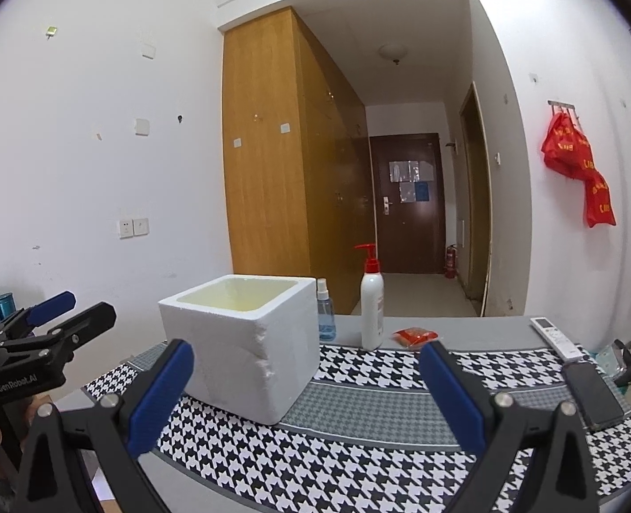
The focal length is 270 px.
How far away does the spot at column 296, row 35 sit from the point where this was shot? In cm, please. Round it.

143 cm

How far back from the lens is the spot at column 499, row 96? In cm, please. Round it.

118 cm

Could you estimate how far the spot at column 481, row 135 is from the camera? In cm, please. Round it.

197 cm

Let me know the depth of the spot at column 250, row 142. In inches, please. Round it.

64 in

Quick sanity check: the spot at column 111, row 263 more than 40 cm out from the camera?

yes

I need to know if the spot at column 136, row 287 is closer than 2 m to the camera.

yes

